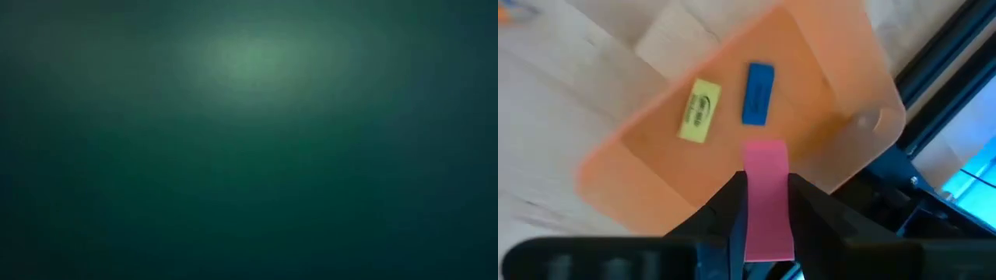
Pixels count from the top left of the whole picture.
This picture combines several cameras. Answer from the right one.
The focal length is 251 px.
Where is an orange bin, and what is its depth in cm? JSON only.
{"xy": [825, 86], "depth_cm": 23.3}
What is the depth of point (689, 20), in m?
0.188
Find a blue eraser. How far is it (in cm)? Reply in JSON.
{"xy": [758, 93], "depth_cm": 21.7}
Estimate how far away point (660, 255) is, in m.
0.034
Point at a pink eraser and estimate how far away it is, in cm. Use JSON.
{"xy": [765, 186], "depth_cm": 10.3}
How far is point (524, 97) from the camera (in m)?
0.181
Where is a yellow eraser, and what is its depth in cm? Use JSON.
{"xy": [700, 110], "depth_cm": 20.9}
